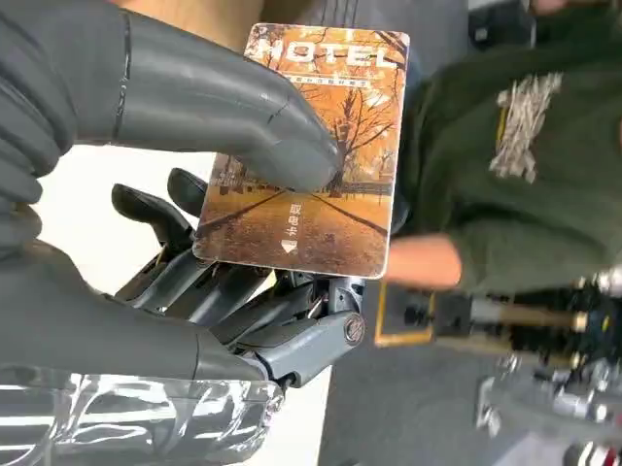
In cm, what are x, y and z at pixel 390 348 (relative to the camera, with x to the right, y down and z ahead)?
(40.5, 58.7, 211.3)

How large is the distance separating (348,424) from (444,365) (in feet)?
3.37

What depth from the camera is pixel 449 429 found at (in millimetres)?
2682

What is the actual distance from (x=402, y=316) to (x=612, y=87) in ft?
5.33

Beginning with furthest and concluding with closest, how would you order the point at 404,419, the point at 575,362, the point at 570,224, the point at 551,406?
1. the point at 551,406
2. the point at 404,419
3. the point at 575,362
4. the point at 570,224

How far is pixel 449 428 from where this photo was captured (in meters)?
2.68

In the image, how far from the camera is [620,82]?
24.60 inches

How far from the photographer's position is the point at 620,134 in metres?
0.62

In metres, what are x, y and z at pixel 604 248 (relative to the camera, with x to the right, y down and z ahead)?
(0.472, 0.024, 0.649)

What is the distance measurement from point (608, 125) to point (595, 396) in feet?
4.73

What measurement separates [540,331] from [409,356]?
71.9 centimetres

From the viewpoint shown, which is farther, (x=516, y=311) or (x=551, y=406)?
(x=551, y=406)

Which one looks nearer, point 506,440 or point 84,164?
point 84,164

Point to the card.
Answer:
(354, 214)

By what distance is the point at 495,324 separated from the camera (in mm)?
1980

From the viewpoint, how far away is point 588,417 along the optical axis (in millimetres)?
2685

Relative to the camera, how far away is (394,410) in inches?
84.46

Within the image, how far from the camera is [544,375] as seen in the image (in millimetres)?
1762
